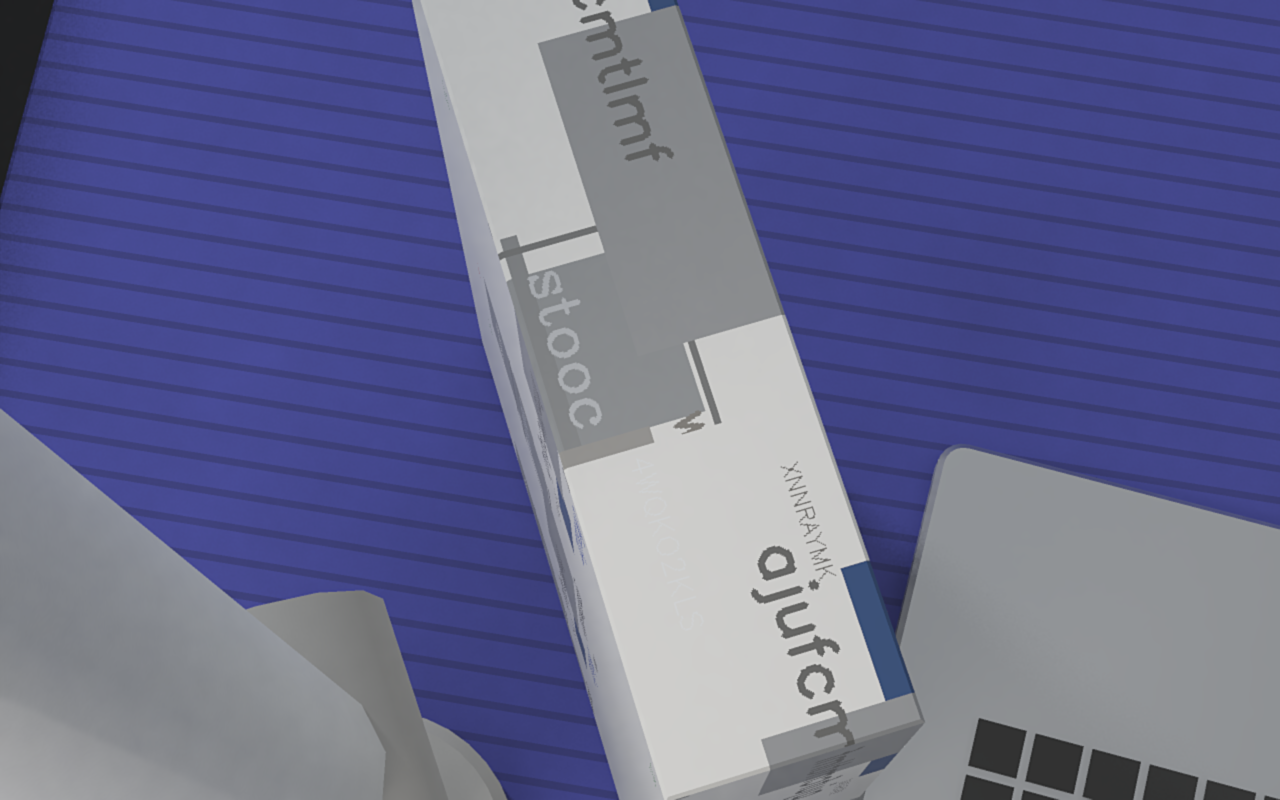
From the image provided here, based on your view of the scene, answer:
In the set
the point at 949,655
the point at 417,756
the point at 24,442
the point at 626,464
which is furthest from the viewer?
the point at 949,655

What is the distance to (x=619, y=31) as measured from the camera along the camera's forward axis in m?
0.461

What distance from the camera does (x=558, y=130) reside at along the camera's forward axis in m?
0.454

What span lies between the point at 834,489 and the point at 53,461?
19.9 centimetres

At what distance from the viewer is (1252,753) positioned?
69.8 cm

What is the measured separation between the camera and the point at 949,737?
0.699 metres

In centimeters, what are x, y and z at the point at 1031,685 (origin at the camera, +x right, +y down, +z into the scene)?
(12.9, 9.4, 70.4)

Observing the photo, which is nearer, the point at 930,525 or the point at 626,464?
the point at 626,464

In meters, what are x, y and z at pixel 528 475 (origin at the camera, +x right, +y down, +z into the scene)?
(-0.035, 0.024, 0.669)

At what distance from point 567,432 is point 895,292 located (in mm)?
342

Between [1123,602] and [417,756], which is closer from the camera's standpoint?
[417,756]

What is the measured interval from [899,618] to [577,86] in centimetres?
31.0

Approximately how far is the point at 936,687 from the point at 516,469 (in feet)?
0.526

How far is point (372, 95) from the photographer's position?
778 mm

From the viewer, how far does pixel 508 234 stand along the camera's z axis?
0.447 m

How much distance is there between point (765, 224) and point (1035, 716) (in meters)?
0.197

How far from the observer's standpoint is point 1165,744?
2.291ft

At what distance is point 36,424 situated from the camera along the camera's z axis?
2.431 feet

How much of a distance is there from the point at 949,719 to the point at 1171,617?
83mm

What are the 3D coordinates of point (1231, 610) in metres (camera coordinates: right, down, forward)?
(0.197, 0.070, 0.711)

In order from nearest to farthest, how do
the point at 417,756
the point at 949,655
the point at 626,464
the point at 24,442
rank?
the point at 24,442 < the point at 626,464 < the point at 417,756 < the point at 949,655

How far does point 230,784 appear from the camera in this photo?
0.355 metres
